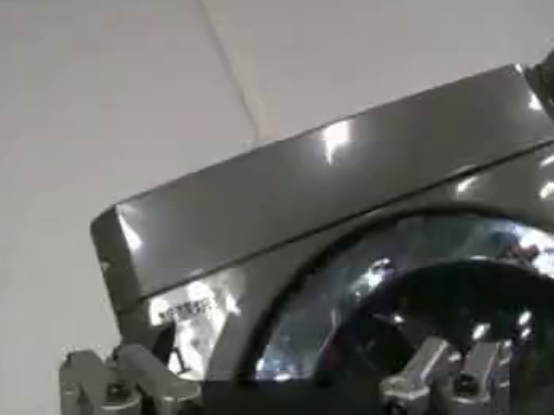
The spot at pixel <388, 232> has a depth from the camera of 0.6 metres.
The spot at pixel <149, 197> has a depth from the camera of 0.7 metres.
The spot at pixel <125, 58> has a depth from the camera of 1.7 metres.
